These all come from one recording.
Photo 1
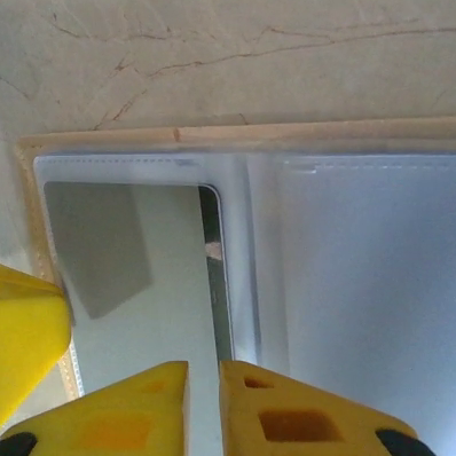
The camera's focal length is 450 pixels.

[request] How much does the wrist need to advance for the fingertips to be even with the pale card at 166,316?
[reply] 2.9 cm or so.
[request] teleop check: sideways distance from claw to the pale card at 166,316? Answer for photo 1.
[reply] 1.0 cm left, approximately.
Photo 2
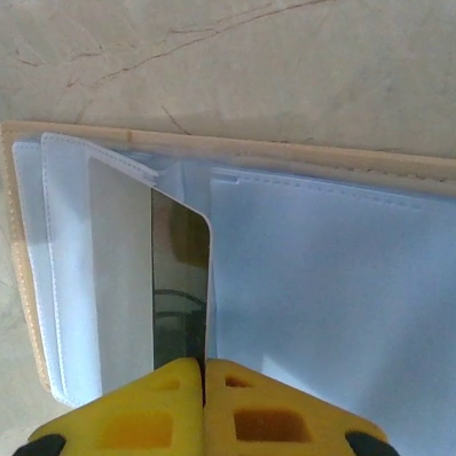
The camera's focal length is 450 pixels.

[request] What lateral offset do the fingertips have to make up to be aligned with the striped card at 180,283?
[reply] It comes to 0.6 cm left.
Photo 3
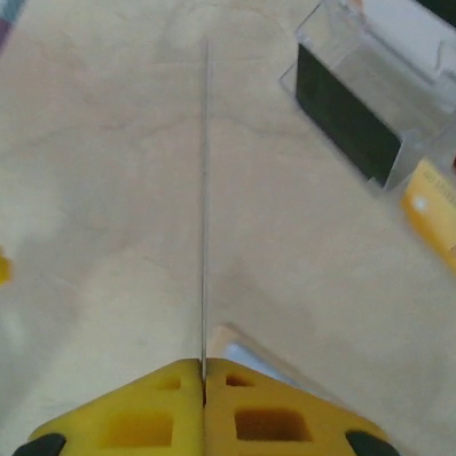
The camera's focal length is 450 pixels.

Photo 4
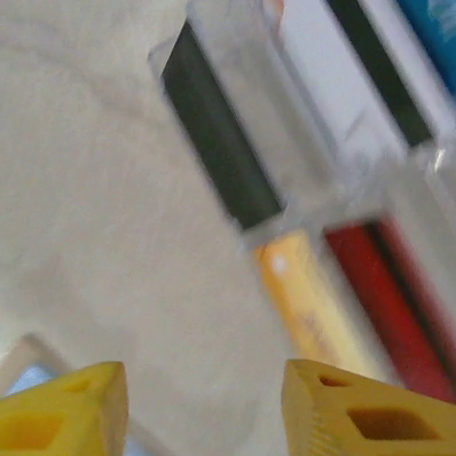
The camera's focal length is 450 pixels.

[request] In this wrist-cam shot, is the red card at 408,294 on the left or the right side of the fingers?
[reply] Confirmed: right.
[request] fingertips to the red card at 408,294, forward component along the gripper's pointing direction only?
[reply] 5.7 cm ahead.
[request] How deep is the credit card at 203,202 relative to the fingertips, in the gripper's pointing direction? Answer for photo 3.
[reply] About 22.8 cm along the axis.
